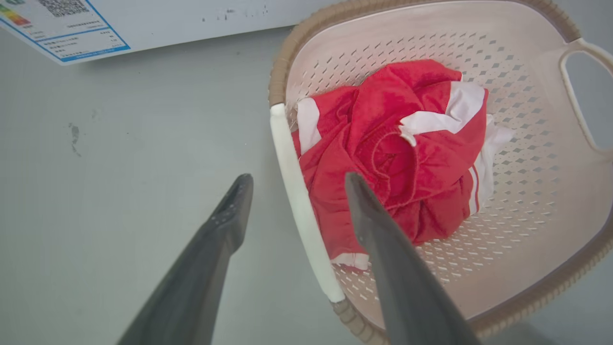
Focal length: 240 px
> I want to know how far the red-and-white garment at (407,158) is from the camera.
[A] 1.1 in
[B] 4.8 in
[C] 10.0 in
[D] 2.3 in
C
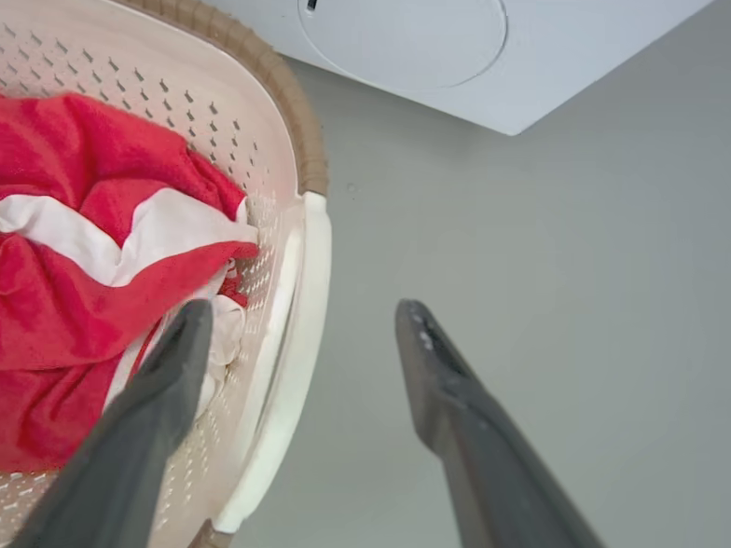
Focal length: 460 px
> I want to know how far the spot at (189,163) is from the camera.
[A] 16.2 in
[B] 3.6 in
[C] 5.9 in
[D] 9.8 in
D
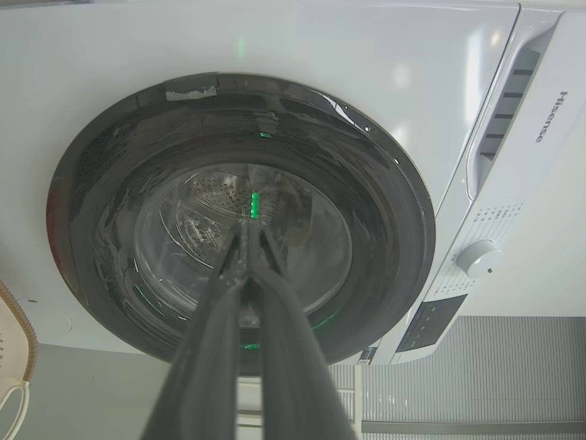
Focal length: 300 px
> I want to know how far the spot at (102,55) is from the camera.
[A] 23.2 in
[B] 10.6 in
B
